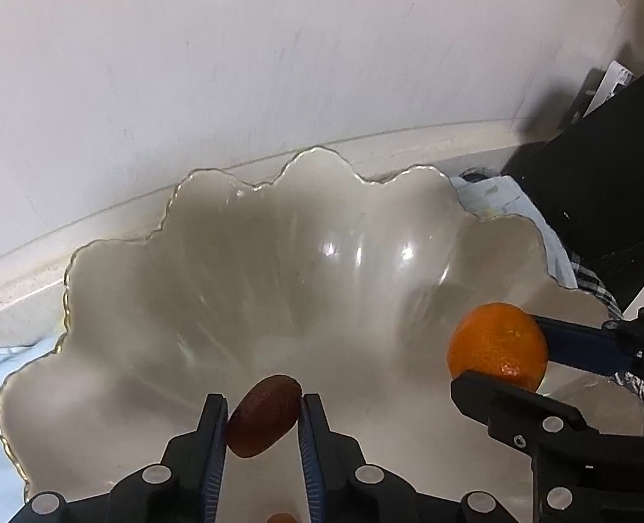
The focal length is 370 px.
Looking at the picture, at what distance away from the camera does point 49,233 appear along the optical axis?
5.57 inches

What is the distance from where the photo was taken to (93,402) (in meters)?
0.115

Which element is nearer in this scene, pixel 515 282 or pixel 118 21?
pixel 118 21

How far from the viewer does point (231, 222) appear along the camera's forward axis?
0.167 metres

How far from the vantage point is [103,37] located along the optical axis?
3.84 inches

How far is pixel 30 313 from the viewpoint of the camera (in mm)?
145

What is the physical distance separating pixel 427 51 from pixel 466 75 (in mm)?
51

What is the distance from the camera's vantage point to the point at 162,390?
0.473 feet

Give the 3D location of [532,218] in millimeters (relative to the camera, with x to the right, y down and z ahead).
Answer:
(160, -36, 248)

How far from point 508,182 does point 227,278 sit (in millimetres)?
219

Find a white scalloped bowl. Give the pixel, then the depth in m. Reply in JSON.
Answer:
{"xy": [267, 263], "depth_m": 0.179}

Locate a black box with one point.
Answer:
[629, 172]

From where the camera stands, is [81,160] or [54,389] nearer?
[54,389]

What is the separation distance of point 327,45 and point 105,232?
0.141m

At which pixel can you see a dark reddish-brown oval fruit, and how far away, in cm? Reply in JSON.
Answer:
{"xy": [264, 425], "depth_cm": 10.4}

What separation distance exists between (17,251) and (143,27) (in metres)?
0.119

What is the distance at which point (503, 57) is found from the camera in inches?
8.89

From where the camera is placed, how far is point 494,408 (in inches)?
4.24

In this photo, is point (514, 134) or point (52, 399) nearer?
point (52, 399)

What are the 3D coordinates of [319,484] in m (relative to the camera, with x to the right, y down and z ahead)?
(0.001, 0.050, 0.073)
